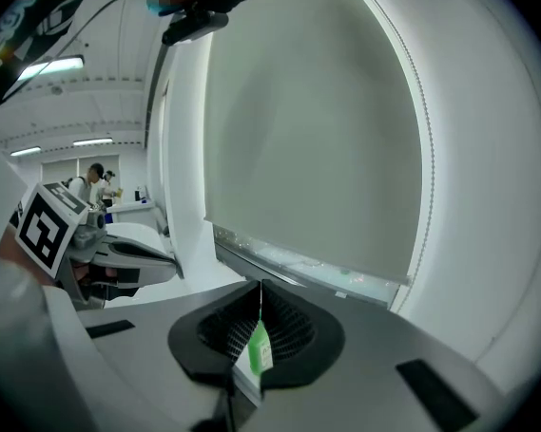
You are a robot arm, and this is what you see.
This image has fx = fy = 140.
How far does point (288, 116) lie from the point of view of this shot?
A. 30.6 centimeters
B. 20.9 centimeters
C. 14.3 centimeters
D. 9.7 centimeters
A
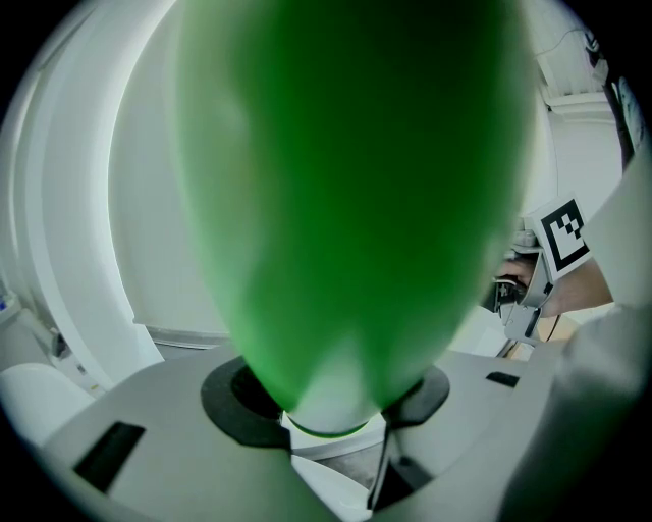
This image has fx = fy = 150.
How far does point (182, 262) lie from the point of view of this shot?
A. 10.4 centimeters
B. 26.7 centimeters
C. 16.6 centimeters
B
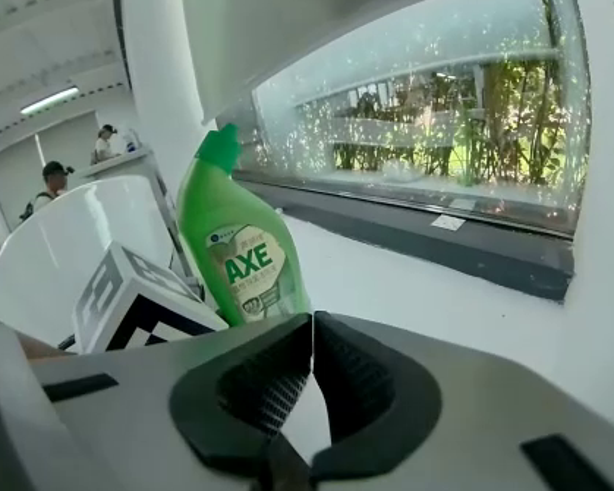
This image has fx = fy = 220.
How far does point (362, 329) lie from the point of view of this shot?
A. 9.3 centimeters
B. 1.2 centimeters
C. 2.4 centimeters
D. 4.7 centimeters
A
